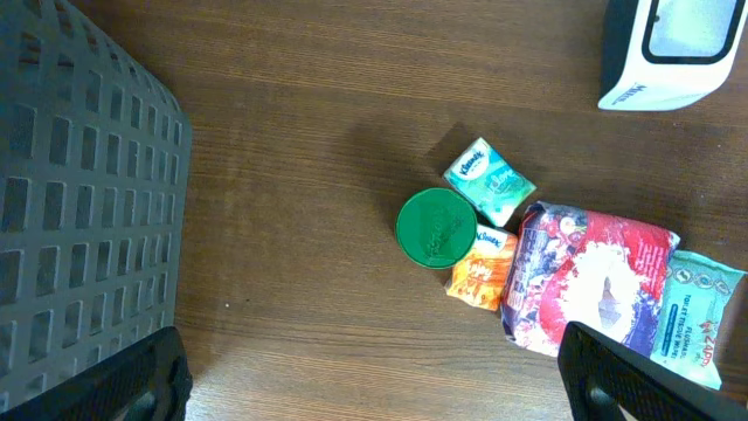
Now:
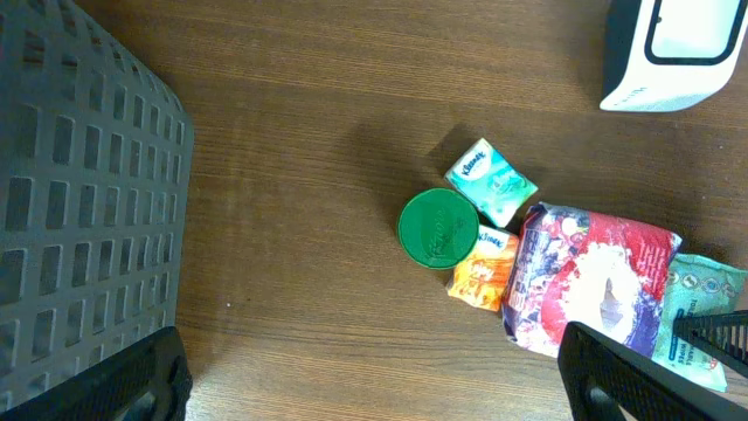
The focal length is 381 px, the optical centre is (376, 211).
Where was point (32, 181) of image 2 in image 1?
[28, 182]
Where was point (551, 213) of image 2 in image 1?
[549, 212]
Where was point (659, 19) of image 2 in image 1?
[657, 18]
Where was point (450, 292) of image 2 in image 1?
[449, 292]
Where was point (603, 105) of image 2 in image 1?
[601, 104]
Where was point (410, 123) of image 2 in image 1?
[408, 123]
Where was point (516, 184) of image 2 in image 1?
[514, 183]
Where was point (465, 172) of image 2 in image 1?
[463, 172]
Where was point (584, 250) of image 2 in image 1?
[583, 249]
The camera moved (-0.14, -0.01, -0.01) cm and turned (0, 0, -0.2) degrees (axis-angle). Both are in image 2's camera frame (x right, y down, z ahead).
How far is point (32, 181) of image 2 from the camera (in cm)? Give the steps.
Same point in image 1: (28, 182)
Lens distortion: small
With the camera's turn undone = (28, 182) rotated by (0, 0, 0.2) degrees = (28, 181)
Shift in x = 28 − 32 = -4 px, too small to triangulate
Depth by eye ≈ 20.1 cm
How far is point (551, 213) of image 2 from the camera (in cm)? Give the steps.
Same point in image 1: (549, 212)
Lens distortion: small
With the camera's turn undone = (549, 212) rotated by (0, 0, 0.2) degrees = (549, 213)
Shift in x = 549 − 551 = -2 px, too small to triangulate
Depth by eye ≈ 33.7 cm
